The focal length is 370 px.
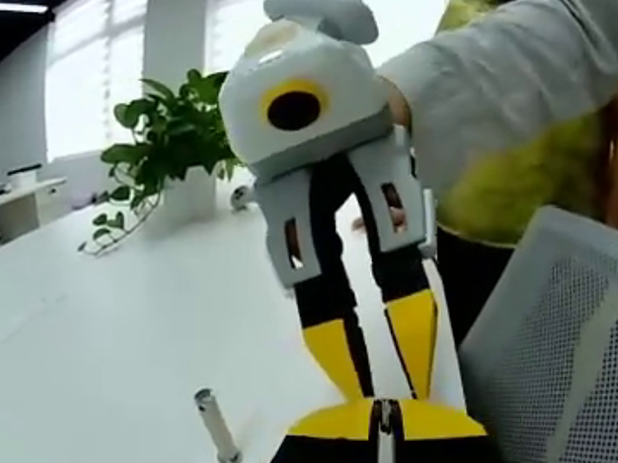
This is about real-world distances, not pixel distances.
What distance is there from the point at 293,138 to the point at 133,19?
347.1cm

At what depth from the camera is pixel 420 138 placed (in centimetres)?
23.7

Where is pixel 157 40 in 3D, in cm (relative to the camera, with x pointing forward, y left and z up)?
(250.2, 130.7, 152.6)

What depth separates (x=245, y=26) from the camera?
2.33m

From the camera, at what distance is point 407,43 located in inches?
81.76

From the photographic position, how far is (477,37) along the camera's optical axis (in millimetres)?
226

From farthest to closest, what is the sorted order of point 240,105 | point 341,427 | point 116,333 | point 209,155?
point 209,155 → point 116,333 → point 240,105 → point 341,427

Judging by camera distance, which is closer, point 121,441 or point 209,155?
point 121,441

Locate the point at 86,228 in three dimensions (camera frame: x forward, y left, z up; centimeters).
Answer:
(89.4, 63.7, 1.3)

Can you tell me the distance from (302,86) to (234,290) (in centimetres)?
38.4

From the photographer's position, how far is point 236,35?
93.22 inches

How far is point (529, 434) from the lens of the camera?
0.19m

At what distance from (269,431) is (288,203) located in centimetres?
17.4

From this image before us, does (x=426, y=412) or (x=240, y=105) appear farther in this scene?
(x=240, y=105)

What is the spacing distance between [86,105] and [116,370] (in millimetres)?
3640

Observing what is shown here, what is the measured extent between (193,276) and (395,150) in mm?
438

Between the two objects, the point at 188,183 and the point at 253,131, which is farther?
the point at 188,183

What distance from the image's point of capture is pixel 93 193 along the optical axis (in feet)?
10.48

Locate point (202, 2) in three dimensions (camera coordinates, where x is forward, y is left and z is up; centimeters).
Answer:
(231.3, 90.2, 172.3)

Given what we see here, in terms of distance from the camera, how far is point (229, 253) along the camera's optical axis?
2.021ft

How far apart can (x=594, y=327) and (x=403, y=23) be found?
7.819 ft

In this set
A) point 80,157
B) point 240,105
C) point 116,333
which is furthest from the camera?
point 80,157

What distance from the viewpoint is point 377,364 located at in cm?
31.0
